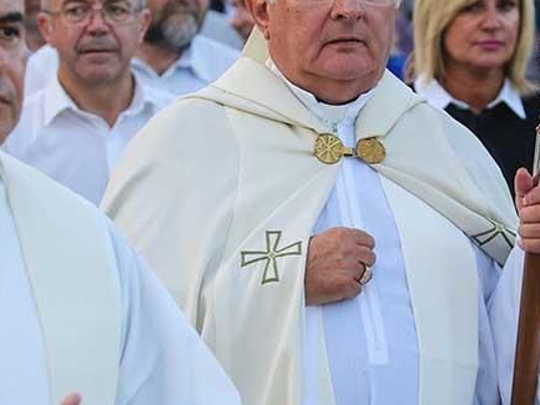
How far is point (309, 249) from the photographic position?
14.1 feet

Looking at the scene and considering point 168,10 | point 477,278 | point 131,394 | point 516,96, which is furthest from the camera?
point 168,10

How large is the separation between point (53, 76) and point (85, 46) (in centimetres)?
32

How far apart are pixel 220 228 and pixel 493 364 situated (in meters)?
0.73

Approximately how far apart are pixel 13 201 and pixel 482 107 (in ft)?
7.75

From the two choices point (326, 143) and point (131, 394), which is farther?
point (326, 143)

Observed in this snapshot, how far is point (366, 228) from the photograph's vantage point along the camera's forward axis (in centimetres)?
443

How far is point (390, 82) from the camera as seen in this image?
4.72 meters

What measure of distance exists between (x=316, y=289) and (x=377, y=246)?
0.25 meters

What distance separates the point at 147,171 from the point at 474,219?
78cm

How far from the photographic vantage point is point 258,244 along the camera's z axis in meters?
4.34

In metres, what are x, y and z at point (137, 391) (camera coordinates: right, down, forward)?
(-0.25, 0.36, 3.72)

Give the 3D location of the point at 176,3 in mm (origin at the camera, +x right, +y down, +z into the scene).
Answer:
(-353, -756, 7315)

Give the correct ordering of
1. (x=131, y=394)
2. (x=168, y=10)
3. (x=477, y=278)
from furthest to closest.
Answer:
1. (x=168, y=10)
2. (x=477, y=278)
3. (x=131, y=394)

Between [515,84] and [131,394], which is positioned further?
[515,84]

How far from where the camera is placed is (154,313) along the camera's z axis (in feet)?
12.3

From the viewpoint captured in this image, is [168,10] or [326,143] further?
[168,10]

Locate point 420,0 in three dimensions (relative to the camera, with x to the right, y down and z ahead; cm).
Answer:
(47, -63, 593)

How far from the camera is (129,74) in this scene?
629 cm

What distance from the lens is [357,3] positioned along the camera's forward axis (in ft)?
14.6

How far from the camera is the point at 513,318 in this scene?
442 centimetres

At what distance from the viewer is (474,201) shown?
14.9 ft

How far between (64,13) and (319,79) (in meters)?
1.97
